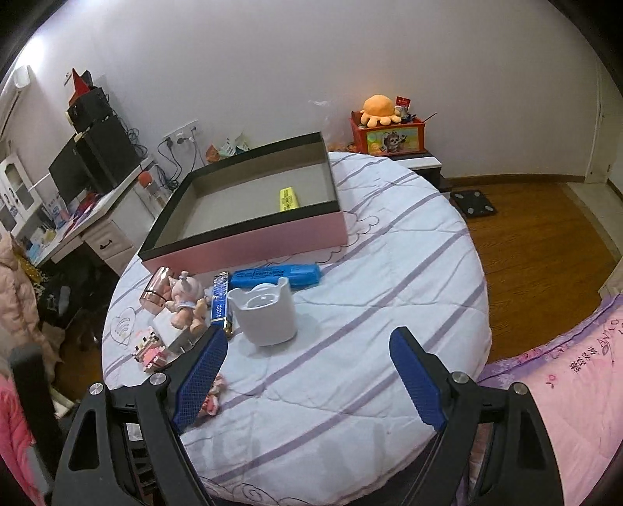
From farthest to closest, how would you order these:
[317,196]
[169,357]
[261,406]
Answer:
1. [317,196]
2. [169,357]
3. [261,406]

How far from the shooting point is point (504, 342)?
2.326 ft

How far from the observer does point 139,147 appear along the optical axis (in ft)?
3.475

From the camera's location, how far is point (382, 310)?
0.209m

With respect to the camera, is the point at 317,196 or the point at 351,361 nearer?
the point at 351,361

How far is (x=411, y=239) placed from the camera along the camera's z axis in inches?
9.91

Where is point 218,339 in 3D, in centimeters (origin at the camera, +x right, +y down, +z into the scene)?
(-4.1, 3.4, 10.2)

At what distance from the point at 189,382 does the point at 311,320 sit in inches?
6.19

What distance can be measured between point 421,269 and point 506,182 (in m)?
1.870

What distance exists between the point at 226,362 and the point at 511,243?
4.802ft

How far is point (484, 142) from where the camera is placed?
3.547 ft

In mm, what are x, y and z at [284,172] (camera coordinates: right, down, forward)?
(-42, -176, 423)

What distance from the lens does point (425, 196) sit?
292mm

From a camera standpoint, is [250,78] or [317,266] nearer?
[317,266]

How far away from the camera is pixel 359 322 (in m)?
0.208

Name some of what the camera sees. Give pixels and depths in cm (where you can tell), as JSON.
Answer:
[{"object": "red toy box", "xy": [389, 134], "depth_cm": 92.0}, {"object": "yellow marker", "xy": [289, 199], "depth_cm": 33.3}, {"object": "doll", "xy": [186, 297], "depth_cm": 24.3}, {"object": "blue marker", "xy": [277, 275]}, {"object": "pink quilt", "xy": [564, 381]}, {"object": "rose-gold cylinder", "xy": [155, 290], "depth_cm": 25.5}]

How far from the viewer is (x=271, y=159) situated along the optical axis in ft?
1.376

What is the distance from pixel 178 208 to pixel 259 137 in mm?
941
